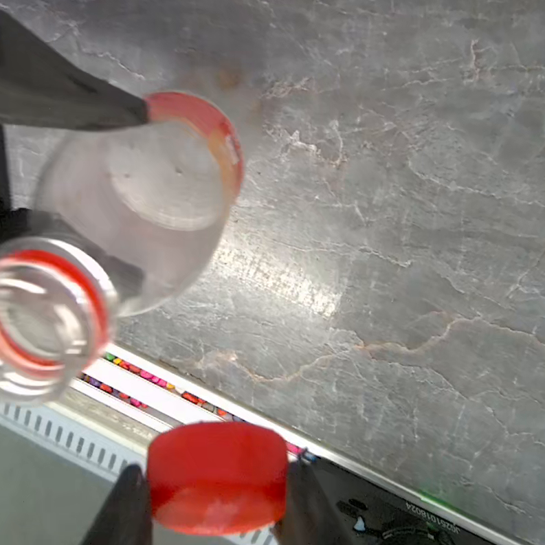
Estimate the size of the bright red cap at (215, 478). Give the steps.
Real size ≈ 2.7 cm
Edge pixels: (148, 478), (285, 478)
Size in pixels = 285 − 148 = 137 px
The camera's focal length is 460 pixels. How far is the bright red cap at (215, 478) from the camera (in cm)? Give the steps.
Depth = focal length × real size / size in pixels = 460 × 2.7 / 137 = 9.1 cm
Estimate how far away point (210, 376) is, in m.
0.370
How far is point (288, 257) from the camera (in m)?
0.329
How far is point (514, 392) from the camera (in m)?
0.321
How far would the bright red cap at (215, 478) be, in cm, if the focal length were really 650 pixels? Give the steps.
Depth = focal length × real size / size in pixels = 650 × 2.7 / 137 = 12.8 cm
